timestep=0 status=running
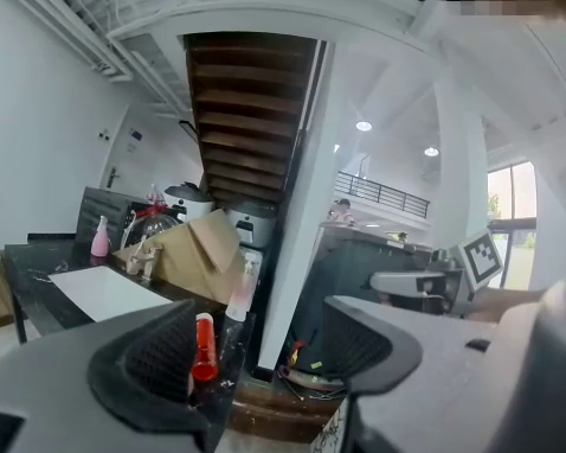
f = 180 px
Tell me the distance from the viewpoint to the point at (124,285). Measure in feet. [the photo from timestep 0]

1.9 ft

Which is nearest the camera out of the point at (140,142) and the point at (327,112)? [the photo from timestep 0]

the point at (327,112)

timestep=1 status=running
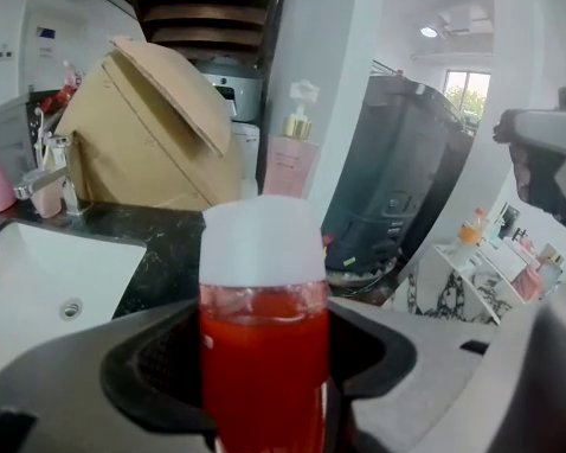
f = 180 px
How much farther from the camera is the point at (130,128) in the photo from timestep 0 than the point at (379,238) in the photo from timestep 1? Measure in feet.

3.8 ft

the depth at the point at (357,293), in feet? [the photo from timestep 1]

3.1 ft

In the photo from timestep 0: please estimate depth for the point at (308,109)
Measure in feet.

6.9 ft

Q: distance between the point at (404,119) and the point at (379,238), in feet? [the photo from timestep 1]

1.8 ft

